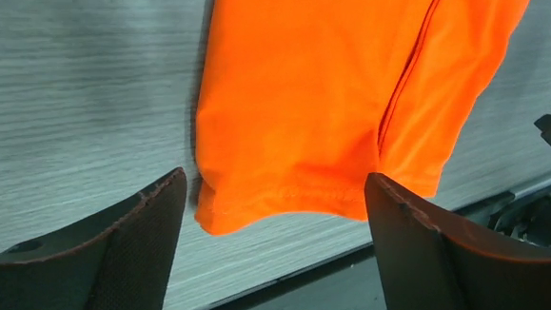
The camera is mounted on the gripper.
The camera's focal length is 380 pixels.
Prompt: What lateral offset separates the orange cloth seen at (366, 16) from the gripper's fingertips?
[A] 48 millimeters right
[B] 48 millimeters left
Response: A

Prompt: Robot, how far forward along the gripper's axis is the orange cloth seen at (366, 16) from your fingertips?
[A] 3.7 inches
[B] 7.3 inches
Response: A

